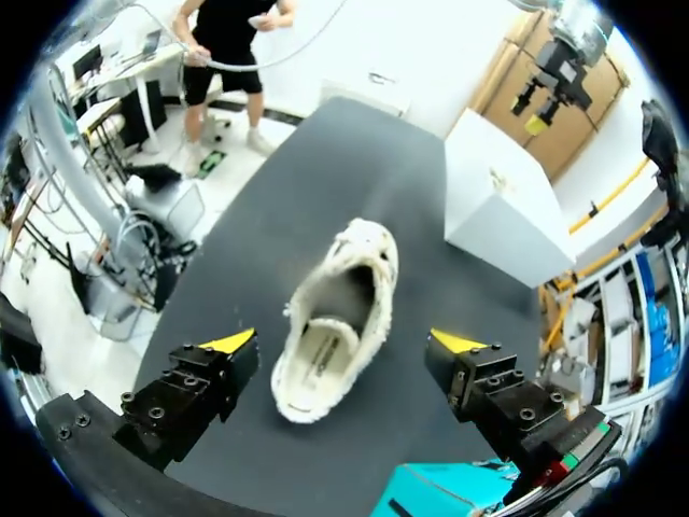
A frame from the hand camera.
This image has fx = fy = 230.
[request] Is the spot at <236, 295> less than 50 cm away from where the picture was taken?
[reply] Yes
[request] i need the depth for the spot at <347, 242>
I need it in centimeters. Reply in plain English.
[reply] About 26.4 cm.
[request] What's the camera depth reading for the spot at <490, 318> (centimeters)? Reply in plain English.
[reply] 34.4 cm or so.
[request] Determine whether the spot at <282, 390> or the spot at <403, 430> is closer to the camera. Reply in plain English.
[reply] The spot at <282, 390> is closest.
[request] The spot at <253, 137> or the spot at <348, 167>, which one's closer? Reply in plain English.
[reply] The spot at <348, 167> is the nearer one.
